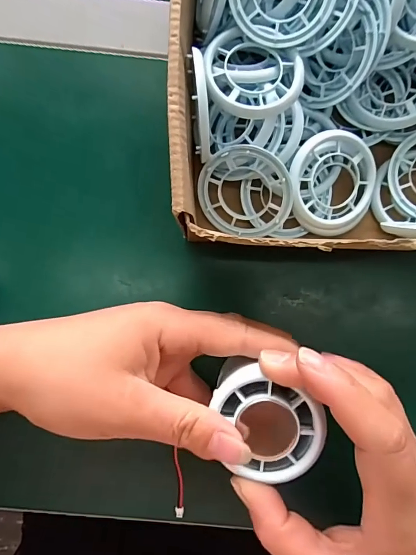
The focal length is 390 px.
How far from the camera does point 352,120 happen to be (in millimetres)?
243

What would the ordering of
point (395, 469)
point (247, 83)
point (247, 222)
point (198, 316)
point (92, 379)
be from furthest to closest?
point (247, 222) → point (247, 83) → point (198, 316) → point (92, 379) → point (395, 469)

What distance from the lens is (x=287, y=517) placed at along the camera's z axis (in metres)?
0.18

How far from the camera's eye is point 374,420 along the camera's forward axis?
14.9 centimetres

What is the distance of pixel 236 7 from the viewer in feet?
0.69

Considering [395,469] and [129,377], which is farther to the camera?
[129,377]

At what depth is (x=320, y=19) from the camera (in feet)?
0.69

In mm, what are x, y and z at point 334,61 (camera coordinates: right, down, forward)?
(78, -133, 240)

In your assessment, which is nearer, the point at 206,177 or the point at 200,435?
the point at 200,435

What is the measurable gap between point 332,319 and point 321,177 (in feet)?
0.30

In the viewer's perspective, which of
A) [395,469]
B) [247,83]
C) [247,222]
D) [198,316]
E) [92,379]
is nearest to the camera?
[395,469]

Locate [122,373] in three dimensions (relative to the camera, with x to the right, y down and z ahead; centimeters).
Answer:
(-3.9, 4.4, 17.7)

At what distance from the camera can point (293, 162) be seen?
0.23 meters

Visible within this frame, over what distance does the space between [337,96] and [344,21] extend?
37 mm

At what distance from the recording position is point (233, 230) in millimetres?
250

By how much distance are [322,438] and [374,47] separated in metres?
0.20

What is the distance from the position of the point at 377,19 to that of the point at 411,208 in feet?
0.35

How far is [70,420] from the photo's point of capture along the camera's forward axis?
169 millimetres

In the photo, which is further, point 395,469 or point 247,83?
point 247,83

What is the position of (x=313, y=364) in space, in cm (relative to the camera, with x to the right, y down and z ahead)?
(4.3, 3.6, 15.9)

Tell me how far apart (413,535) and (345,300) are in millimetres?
134

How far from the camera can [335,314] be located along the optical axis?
0.25m

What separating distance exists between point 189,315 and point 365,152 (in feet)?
0.48
